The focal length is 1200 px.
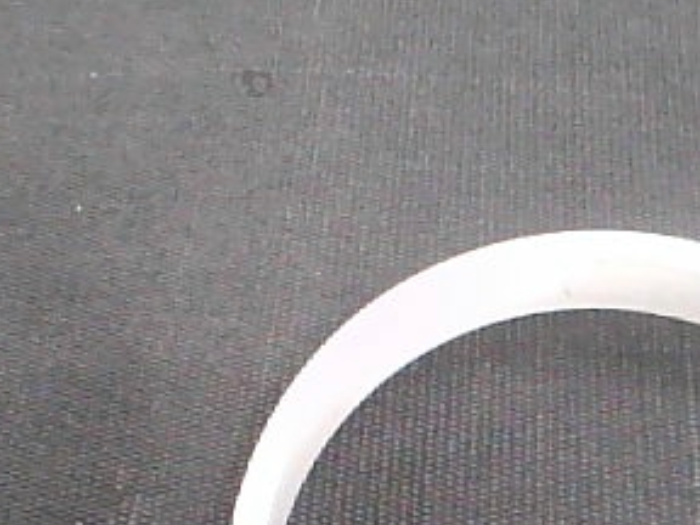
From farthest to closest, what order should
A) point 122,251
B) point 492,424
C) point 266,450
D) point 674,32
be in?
point 674,32
point 122,251
point 492,424
point 266,450

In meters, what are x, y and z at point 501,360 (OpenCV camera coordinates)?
(0.036, 0.024, 0.286)

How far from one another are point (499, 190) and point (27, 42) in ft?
0.475

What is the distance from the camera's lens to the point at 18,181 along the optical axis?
31.9 cm

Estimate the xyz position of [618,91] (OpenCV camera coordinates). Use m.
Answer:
(0.072, -0.046, 0.323)

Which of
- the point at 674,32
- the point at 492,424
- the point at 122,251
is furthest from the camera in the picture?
the point at 674,32

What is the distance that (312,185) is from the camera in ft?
1.036

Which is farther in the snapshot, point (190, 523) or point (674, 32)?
point (674, 32)

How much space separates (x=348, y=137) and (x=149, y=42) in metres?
0.069

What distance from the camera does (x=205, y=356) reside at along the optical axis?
0.289 m

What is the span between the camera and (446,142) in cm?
32.2

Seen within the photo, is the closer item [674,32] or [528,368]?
[528,368]

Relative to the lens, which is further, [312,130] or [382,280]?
[312,130]

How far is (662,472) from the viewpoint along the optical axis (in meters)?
0.270

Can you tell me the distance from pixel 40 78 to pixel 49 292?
0.073 meters

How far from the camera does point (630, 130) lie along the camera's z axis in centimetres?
31.7

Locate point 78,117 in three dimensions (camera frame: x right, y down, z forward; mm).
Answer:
(-76, -40, 330)

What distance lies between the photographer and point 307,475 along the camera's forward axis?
27.2 cm

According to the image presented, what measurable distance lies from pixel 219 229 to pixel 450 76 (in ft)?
0.260

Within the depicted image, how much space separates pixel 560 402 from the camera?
0.280 metres

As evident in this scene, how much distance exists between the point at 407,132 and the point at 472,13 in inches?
1.77

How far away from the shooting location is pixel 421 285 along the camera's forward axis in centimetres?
27.4

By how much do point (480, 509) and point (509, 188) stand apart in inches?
3.48
